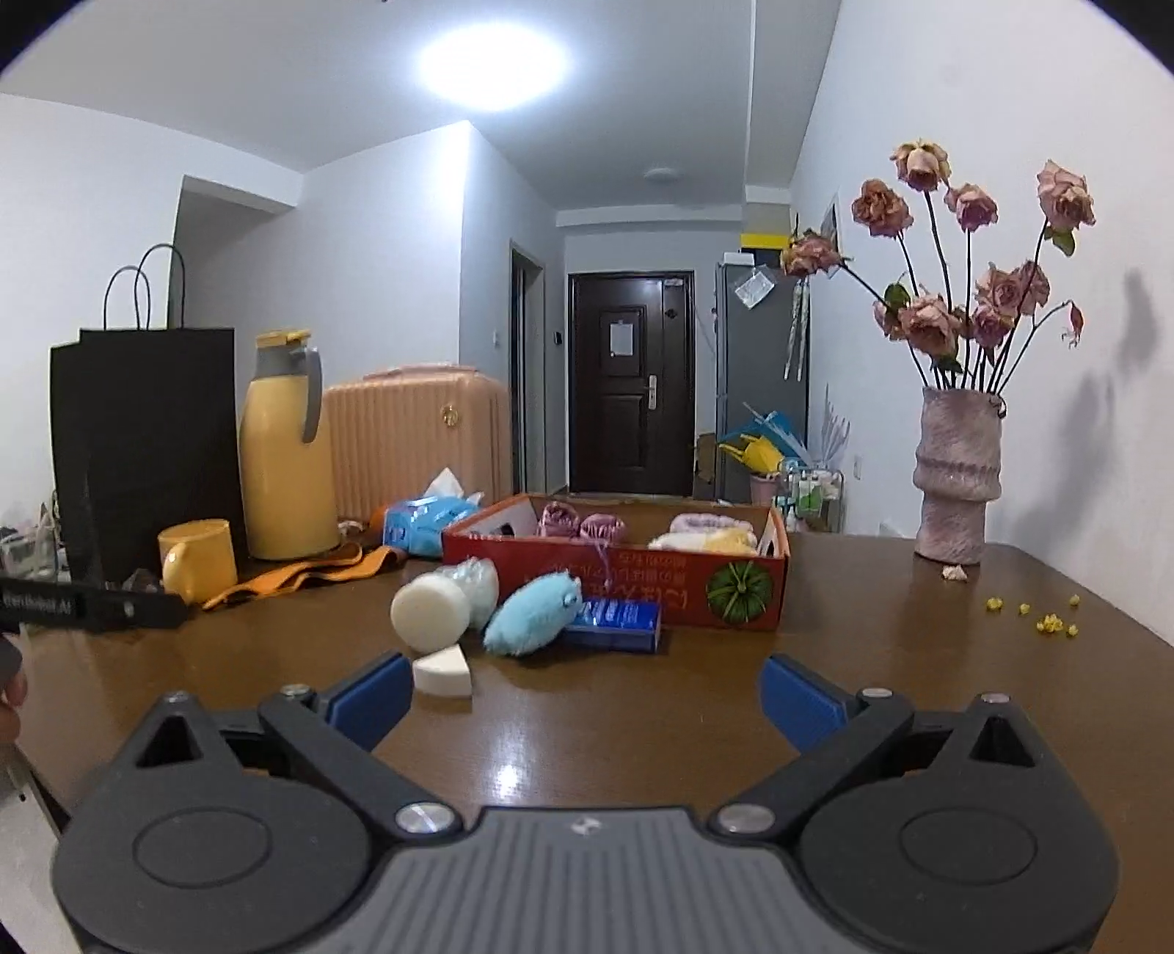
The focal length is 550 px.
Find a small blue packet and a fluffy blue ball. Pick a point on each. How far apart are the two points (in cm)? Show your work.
Small blue packet: pixel (615, 624), depth ≈ 41.9 cm
Fluffy blue ball: pixel (533, 613), depth ≈ 40.2 cm
Difference in the image plane ≈ 6.3 cm
Depth difference = 41.9 - 40.2 = 1.7 cm
Total distance = sqrt(difference in the image plane^2 + depth difference^2) = sqrt(6.3^2 + 1.7^2) = 6.5 cm
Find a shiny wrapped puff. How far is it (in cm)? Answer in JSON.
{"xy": [478, 580], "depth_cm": 44.4}
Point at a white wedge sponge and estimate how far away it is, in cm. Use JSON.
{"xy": [442, 668], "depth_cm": 35.3}
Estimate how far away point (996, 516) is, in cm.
80.2
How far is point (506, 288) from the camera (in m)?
3.43
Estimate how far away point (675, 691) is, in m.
0.36
